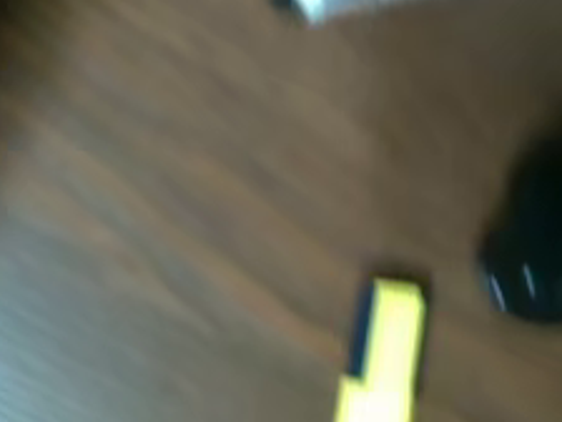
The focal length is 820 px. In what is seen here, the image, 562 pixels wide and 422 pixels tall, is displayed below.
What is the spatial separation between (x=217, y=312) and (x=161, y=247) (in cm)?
2.9

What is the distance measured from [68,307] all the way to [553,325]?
164mm

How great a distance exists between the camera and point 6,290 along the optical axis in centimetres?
27.7

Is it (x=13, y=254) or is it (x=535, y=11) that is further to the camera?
(x=535, y=11)

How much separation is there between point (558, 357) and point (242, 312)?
11.7cm

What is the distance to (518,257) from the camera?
0.917 ft

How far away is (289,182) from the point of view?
11.34 inches

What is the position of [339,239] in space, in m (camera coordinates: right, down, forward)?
(0.021, 0.010, 0.290)

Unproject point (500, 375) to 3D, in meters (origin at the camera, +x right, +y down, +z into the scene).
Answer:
(0.079, 0.059, 0.298)

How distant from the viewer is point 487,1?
296 millimetres

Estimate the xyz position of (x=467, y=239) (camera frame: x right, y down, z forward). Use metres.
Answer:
(0.068, 0.010, 0.296)

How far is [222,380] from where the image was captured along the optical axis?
286 millimetres

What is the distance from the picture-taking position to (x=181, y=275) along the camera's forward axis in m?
0.284

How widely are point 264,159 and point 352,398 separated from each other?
86mm

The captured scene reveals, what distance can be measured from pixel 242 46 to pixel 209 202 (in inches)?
2.20

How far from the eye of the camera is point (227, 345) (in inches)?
11.25

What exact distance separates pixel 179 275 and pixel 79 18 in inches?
3.71

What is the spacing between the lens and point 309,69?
288mm

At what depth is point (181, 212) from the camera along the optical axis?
284 mm
